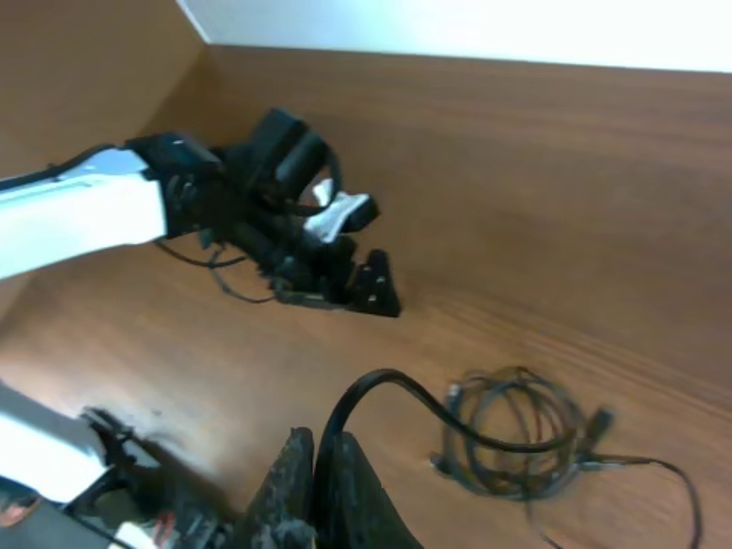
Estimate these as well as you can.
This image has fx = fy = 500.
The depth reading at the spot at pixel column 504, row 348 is 56.2 cm.
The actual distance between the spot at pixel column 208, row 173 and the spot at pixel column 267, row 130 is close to 8.2 cm.
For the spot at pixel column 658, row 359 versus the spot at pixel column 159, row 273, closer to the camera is the spot at pixel column 658, row 359.
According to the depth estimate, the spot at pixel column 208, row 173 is 36.1 cm from the camera.
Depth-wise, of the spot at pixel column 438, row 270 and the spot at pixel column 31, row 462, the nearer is the spot at pixel column 31, row 462.
